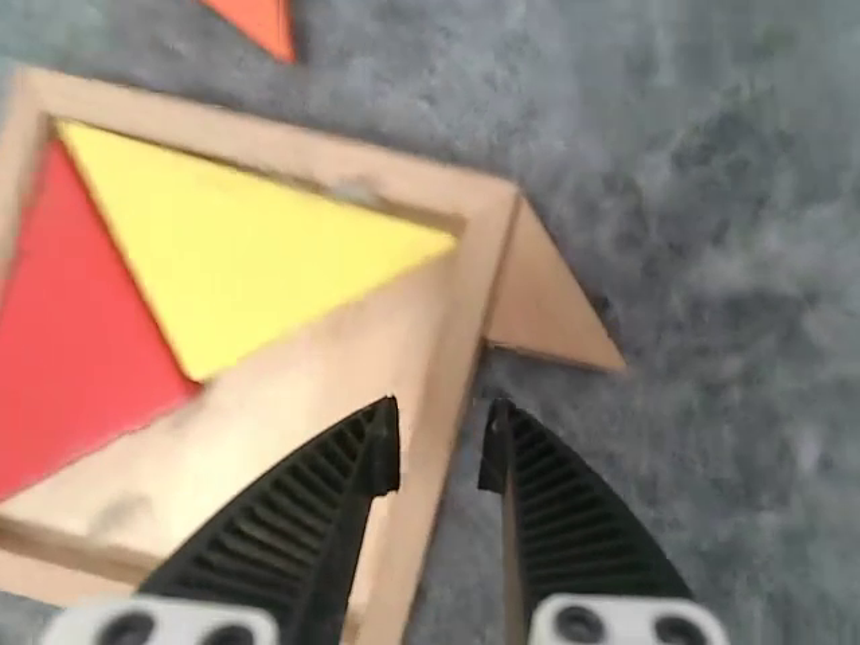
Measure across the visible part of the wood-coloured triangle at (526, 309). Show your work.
Physical size ≈ 2.5 cm
Edges: (486, 335), (575, 279)
Size in the image = √((575 - 486)² + (335 - 279)²) = 105 px
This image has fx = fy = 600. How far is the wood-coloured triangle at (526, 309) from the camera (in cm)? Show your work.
Distance from the camera = focal length · physical size / size in the image = 600 · 2.5 / 105 = 14.3 cm
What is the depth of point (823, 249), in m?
0.140
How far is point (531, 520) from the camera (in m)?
0.092
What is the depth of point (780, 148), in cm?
13.9
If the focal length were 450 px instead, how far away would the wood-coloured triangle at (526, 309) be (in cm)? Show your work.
Distance from the camera = focal length · physical size / size in the image = 450 · 2.5 / 105 = 10.7 cm
